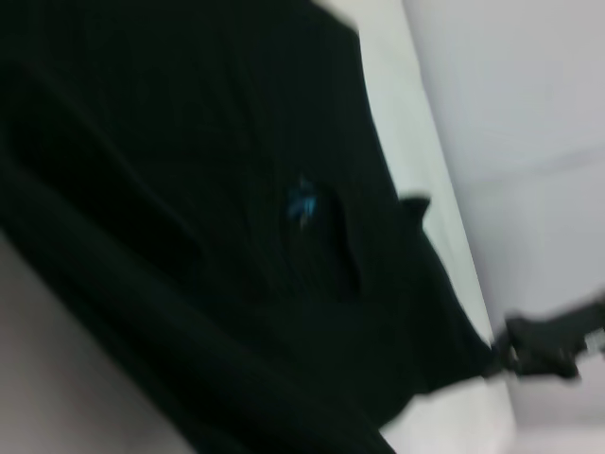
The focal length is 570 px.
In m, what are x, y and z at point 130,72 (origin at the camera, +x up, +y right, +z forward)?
(0.078, -0.081, 0.285)

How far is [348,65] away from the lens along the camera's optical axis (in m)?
0.57

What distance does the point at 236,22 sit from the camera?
0.39 meters

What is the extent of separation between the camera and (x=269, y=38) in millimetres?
432

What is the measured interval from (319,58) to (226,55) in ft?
0.52

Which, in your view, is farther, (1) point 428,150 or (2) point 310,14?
(1) point 428,150

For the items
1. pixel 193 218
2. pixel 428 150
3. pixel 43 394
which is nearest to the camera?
pixel 43 394

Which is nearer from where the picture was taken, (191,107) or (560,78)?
(191,107)

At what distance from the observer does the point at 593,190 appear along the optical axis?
0.82 m

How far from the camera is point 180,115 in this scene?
31.2cm

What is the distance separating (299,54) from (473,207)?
1.685 ft

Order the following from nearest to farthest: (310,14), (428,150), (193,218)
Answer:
1. (193,218)
2. (310,14)
3. (428,150)

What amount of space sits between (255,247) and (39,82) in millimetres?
150

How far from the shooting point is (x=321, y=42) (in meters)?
0.52

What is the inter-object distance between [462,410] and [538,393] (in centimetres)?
30.9

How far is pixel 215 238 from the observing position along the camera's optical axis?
309 millimetres

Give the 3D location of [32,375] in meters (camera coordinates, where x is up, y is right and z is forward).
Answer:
(-0.050, -0.092, 0.202)

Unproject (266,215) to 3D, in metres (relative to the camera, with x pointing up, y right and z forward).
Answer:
(0.009, -0.019, 0.361)

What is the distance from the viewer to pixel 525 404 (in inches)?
35.22

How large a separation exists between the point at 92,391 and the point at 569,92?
2.630 feet

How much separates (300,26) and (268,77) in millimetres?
100

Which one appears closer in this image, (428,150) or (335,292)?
(335,292)

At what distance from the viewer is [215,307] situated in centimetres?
29.6
